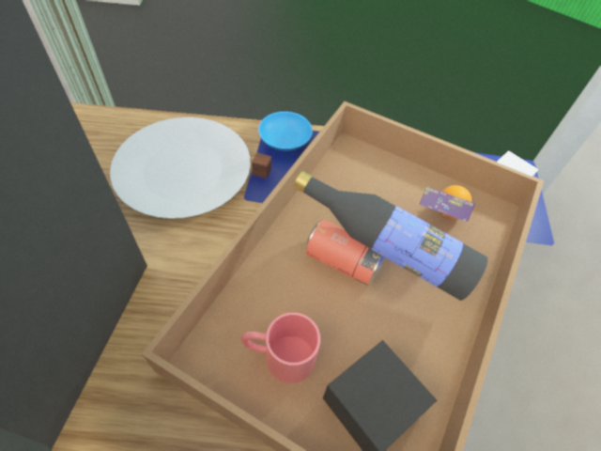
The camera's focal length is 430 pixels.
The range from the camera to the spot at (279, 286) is 0.70 metres.
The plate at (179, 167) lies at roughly 0.84 metres from the camera.
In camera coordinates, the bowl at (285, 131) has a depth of 0.91 metres.
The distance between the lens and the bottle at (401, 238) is 0.61 metres.
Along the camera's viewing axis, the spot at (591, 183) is 0.90 metres out.
